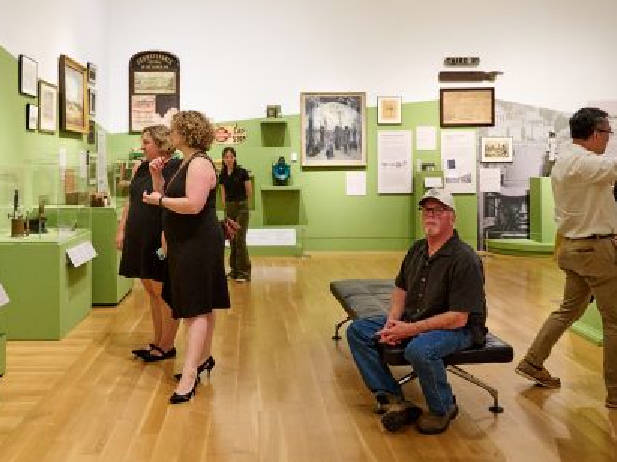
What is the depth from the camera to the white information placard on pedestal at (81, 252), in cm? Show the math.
Edge pixels: (68, 260), (94, 247)
Real span across the line of sight ≈ 24.9 cm
Apparent span = sqrt((94 - 68)^2 + (260 - 247)^2) = 29 px
Focal length ≈ 680 px
Distance from the camera = focal length * real span / apparent span = 680 * 24.9 / 29 = 583.9 cm
